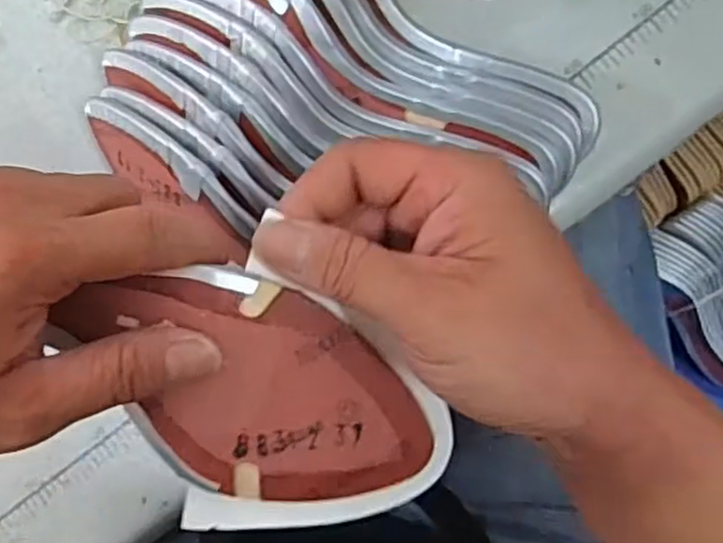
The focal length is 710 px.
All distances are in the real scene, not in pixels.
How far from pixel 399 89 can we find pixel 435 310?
0.18 meters

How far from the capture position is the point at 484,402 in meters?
0.24

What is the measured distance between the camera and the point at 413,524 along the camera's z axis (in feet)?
1.52

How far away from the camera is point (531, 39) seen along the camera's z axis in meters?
0.42

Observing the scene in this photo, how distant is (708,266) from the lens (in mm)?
1031

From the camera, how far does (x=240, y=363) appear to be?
0.853 ft

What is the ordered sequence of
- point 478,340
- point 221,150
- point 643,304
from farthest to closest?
point 643,304 > point 221,150 > point 478,340

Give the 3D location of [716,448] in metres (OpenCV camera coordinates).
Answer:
(0.108, 0.054, 0.251)

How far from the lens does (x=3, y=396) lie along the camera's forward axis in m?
0.21

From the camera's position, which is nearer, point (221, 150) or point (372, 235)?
point (372, 235)

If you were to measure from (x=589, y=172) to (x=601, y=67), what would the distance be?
0.196 feet

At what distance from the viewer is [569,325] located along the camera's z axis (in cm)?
23.1

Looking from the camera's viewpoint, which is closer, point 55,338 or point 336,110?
point 55,338

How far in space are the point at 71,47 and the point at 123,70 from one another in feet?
0.21

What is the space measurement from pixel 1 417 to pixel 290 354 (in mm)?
102

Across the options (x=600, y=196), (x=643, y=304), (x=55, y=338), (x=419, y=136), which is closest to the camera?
(x=55, y=338)

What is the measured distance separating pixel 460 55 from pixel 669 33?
0.12m

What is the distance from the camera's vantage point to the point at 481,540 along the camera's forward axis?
46.4 centimetres

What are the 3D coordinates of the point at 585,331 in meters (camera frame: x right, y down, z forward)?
(0.065, 0.017, 0.234)

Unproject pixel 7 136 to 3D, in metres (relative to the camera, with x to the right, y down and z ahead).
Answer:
(-0.221, -0.084, 0.409)

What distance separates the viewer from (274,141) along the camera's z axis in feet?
1.17

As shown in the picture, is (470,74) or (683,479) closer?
(683,479)

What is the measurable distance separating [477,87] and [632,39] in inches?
4.09
